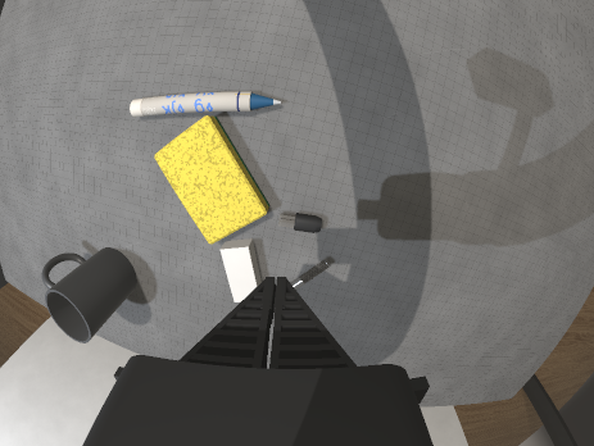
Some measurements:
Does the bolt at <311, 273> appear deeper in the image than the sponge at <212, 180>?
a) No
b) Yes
b)
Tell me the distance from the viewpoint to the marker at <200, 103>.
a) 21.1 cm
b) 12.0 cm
a)
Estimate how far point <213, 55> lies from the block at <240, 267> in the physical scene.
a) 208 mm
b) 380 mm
a)
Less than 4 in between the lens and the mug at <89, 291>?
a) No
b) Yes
a)
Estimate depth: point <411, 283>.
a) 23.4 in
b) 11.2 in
b)
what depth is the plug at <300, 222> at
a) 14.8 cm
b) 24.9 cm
b)
